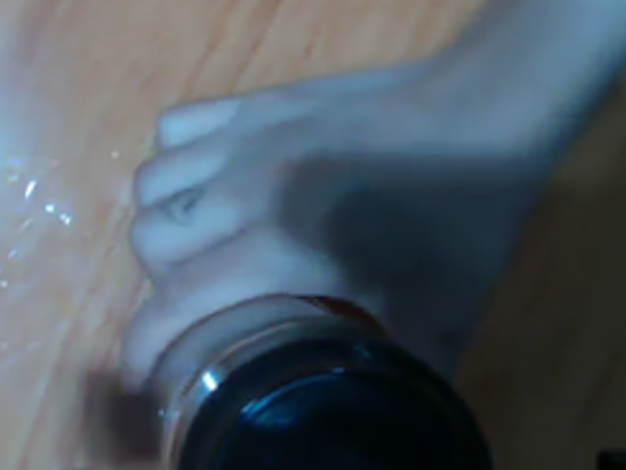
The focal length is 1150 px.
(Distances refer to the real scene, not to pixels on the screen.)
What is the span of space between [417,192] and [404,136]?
0.015 meters

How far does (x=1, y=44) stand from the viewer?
1.070 feet

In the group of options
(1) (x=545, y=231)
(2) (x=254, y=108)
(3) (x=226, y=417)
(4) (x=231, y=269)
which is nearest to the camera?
(3) (x=226, y=417)

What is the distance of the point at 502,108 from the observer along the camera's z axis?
313mm

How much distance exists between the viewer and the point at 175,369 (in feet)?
0.932

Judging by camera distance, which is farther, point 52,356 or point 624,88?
point 624,88

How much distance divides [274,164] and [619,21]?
96mm

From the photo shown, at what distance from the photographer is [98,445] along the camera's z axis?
339 millimetres

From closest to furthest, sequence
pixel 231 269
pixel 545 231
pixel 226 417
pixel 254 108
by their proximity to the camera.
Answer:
1. pixel 226 417
2. pixel 231 269
3. pixel 254 108
4. pixel 545 231

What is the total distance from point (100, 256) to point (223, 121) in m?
0.055

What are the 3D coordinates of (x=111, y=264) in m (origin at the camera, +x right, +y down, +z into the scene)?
(-0.059, 0.009, 0.337)

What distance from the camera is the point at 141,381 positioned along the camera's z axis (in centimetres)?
31.5

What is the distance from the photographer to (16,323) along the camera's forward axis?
1.088ft

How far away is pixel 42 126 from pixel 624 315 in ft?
0.609

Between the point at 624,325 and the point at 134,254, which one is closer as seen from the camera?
the point at 134,254

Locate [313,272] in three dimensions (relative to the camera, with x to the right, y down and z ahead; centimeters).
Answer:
(0.0, 1.0, 30.3)

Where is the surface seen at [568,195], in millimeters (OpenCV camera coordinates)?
(76, -12, 365)

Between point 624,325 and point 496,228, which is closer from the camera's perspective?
point 496,228

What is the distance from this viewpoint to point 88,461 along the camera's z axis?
0.339m

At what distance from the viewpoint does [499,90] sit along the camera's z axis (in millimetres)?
314

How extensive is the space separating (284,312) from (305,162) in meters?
0.051

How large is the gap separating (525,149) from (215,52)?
0.093 meters

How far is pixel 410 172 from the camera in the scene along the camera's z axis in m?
0.311
